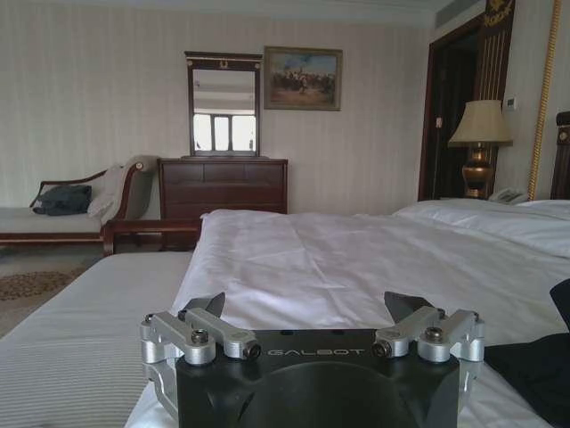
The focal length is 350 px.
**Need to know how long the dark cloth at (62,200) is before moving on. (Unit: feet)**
1.3 feet

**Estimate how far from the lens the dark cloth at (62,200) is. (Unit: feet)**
9.5 feet

